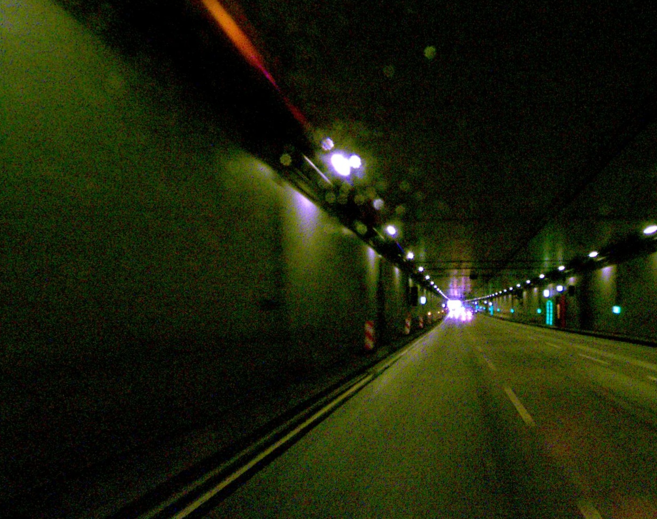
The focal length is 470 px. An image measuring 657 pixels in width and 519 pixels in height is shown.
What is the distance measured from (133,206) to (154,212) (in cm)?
33

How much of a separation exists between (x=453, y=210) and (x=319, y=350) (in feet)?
22.8

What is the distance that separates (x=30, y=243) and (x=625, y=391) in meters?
9.95

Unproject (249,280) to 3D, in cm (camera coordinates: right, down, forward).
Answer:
(-122, 38, 862)

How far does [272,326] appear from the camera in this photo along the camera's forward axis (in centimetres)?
950

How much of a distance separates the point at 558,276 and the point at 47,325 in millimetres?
39806

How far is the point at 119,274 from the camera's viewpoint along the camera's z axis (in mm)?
5699

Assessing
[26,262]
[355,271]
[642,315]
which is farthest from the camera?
[642,315]

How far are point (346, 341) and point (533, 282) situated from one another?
37875 millimetres

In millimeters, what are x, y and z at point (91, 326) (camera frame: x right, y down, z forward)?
(-2161, 678, 5268)

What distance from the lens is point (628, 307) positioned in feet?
70.2

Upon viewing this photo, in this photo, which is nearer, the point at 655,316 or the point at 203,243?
the point at 203,243

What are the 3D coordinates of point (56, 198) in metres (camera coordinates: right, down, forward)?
(-2.26, -0.49, 5.04)

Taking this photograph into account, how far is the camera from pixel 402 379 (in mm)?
11743

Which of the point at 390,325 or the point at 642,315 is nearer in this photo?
the point at 642,315

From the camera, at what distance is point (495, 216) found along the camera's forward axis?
15.8 metres

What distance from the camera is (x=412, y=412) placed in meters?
7.67

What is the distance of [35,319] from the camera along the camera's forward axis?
4.70m

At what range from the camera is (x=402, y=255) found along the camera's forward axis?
2691 cm

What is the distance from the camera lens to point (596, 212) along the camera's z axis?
14075 millimetres

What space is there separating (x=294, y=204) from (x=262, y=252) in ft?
6.89

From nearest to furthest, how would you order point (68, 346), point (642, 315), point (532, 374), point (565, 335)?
point (68, 346), point (532, 374), point (642, 315), point (565, 335)

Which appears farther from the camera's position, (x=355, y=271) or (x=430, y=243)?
(x=430, y=243)
